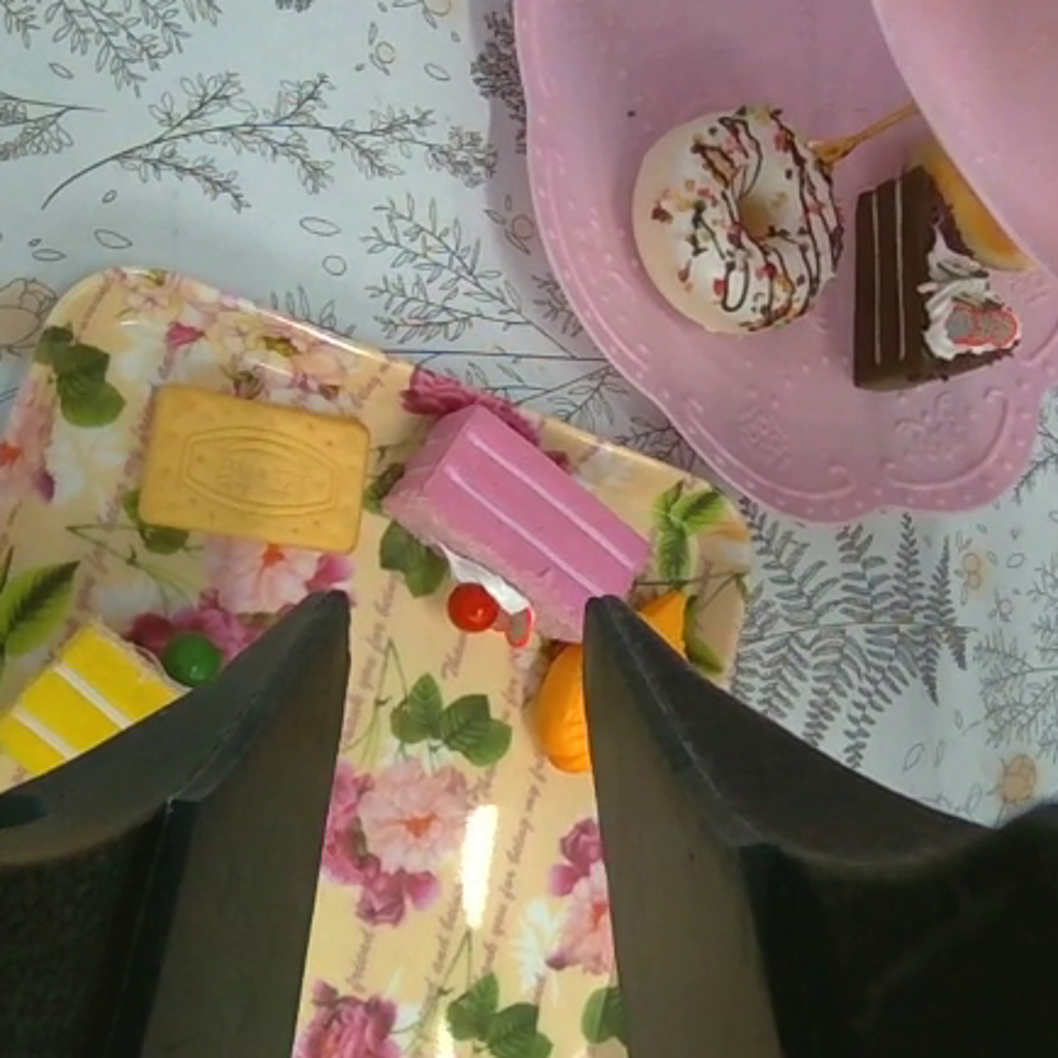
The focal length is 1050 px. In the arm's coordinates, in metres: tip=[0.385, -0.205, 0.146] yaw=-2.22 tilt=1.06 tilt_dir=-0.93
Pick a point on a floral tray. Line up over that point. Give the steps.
Floral tray: pixel (459, 954)
Spot straight below the gripper: (239, 612)
Gap right in the picture: about 0.062 m
Gap up in the picture: about -0.093 m
Picture right, in the arm's axes = (cos(yaw), sin(yaw)) = (cos(-2.22), sin(-2.22)) = (-0.605, -0.797)
Picture up, in the arm's axes = (-sin(yaw), cos(yaw)) = (0.797, -0.605)
Move = gap right * picture right + gap up * picture up = 0.062 * (-0.605, -0.797) + (-0.093) * (0.797, -0.605) = (-0.112, 0.007) m
Target = tip + move = (0.385, -0.205) + (-0.112, 0.007) = (0.273, -0.198) m
Distance to move = sqrt((-0.112)^2 + 0.007^2) = 0.112 m
Lined up to begin with (within 0.02 m)? 0.112 >= 0.02, so no
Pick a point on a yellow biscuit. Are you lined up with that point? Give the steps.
Yellow biscuit: pixel (252, 474)
Spot straight below the gripper: (239, 612)
Gap right in the picture: about -0.001 m
Gap up in the picture: about 0.034 m
Picture right, in the arm's axes = (cos(yaw), sin(yaw)) = (cos(-2.22), sin(-2.22)) = (-0.605, -0.797)
Picture up, in the arm's axes = (-sin(yaw), cos(yaw)) = (0.797, -0.605)
Move = gap right * picture right + gap up * picture up = -0.001 * (-0.605, -0.797) + 0.034 * (0.797, -0.605) = (0.028, -0.020) m
Target = tip + move = (0.385, -0.205) + (0.028, -0.020) = (0.413, -0.225) m
Distance to move = sqrt(0.028^2 + (-0.020)^2) = 0.034 m
Lined up (within 0.02 m)? 0.034 >= 0.02, so no
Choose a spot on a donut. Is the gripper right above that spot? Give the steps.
Donut: pixel (739, 235)
Spot straight below the gripper: (239, 612)
Gap right in the picture: about 0.133 m
Gap up in the picture: about 0.109 m
Picture right, in the arm's axes = (cos(yaw), sin(yaw)) = (cos(-2.22), sin(-2.22)) = (-0.605, -0.797)
Picture up, in the arm's axes = (-sin(yaw), cos(yaw)) = (0.797, -0.605)
Move = gap right * picture right + gap up * picture up = 0.133 * (-0.605, -0.797) + 0.109 * (0.797, -0.605) = (0.006, -0.172) m
Target = tip + move = (0.385, -0.205) + (0.006, -0.172) = (0.391, -0.377) m
Distance to move = sqrt(0.006^2 + (-0.172)^2) = 0.172 m
Lined up (within 0.02 m)? 0.172 >= 0.02, so no
